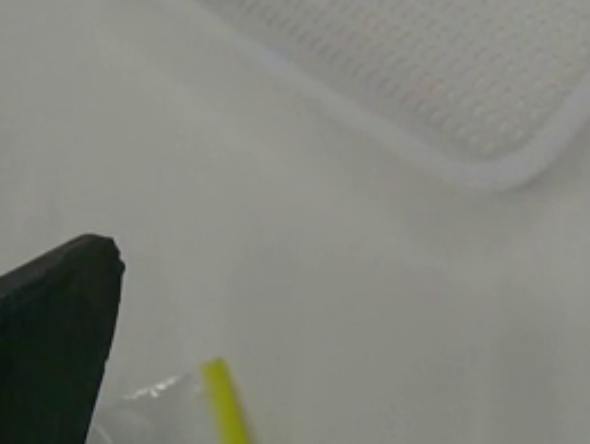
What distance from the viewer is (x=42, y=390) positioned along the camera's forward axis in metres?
0.12

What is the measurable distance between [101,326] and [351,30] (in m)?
0.43

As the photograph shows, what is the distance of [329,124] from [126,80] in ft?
0.50

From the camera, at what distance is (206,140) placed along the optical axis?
21.91 inches

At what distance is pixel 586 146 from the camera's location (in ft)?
1.54

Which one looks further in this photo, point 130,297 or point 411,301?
point 130,297

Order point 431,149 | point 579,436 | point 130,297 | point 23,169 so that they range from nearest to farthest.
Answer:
point 431,149 < point 579,436 < point 130,297 < point 23,169

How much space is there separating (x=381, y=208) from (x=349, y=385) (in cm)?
9.8

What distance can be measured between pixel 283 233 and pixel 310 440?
0.12m

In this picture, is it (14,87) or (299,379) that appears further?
(14,87)

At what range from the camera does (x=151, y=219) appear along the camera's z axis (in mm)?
548

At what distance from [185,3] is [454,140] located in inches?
6.46

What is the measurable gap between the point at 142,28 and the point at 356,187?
0.672ft

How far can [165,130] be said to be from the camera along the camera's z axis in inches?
22.47

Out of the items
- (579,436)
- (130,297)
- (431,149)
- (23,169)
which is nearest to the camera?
(431,149)

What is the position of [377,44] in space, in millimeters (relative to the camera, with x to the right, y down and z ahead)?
(50, -108, 536)

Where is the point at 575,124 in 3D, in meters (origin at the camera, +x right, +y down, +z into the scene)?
(0.119, -0.041, 0.367)

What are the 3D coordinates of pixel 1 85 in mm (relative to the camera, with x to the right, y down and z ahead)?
(-201, -95, 633)

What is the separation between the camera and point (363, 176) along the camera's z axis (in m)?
0.51

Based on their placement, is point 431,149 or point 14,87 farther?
point 14,87

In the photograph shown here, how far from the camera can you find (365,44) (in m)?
0.54

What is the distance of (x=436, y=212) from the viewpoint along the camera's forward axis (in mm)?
486

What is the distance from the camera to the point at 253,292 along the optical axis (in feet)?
1.66
